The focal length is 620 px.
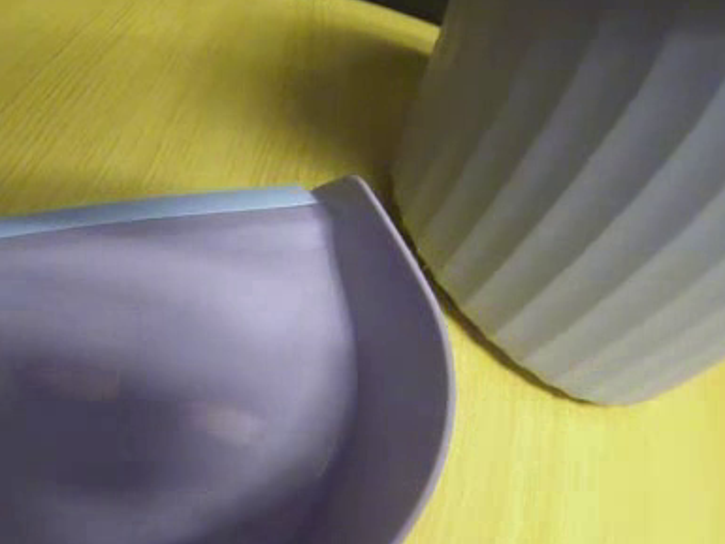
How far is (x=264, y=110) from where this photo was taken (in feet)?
1.048

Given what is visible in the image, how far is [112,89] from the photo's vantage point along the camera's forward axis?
0.294 meters

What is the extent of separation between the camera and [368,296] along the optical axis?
182mm

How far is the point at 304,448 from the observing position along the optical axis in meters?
0.160

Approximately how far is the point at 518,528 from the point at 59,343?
180mm

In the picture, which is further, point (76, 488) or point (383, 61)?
point (383, 61)

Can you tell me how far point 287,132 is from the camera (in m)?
0.311

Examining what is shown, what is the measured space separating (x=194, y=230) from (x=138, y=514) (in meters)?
0.095

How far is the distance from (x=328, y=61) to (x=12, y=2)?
0.713 ft

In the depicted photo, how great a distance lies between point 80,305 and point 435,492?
0.460 feet

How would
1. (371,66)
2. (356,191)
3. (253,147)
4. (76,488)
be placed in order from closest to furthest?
(76,488), (356,191), (253,147), (371,66)

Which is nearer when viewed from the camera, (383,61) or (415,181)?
(415,181)

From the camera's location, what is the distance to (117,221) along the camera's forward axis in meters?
0.170

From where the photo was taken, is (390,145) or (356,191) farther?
(390,145)

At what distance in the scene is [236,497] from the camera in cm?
14.7

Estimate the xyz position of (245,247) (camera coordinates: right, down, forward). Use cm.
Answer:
(-3.5, -0.8, 18.2)

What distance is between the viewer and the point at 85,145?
25.6 cm

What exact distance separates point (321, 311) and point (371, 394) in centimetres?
3.2

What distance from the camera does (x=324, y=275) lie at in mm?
189

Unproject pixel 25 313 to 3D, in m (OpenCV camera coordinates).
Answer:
(-0.095, 0.012, 0.152)

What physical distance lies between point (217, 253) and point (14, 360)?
71 mm

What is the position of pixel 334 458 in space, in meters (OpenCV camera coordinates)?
(-0.006, 0.056, 0.160)

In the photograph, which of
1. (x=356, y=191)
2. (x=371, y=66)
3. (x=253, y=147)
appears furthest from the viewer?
(x=371, y=66)
